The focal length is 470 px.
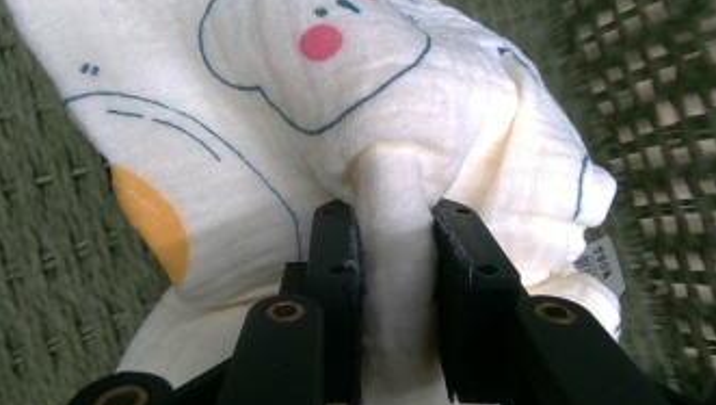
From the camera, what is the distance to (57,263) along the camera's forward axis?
0.511 ft

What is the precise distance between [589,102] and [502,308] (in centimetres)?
16.2

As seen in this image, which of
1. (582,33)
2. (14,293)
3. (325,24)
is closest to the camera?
(325,24)

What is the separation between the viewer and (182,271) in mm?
102

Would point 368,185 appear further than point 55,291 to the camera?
No

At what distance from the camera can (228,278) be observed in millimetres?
105

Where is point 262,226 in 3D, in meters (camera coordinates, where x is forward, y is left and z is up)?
(0.106, 0.022, -0.005)

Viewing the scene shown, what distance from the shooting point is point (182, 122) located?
0.338ft

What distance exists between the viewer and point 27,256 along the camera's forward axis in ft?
0.504

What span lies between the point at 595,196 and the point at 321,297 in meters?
0.080

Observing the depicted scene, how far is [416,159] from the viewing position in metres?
0.096

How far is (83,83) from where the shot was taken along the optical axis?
0.098m

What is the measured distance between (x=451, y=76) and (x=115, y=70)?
0.072 m

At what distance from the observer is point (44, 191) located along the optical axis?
15.7 centimetres

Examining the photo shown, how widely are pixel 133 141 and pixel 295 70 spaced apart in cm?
3.8

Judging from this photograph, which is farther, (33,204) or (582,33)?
(582,33)

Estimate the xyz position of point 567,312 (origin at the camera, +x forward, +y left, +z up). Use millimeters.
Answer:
(72, -32, -17)
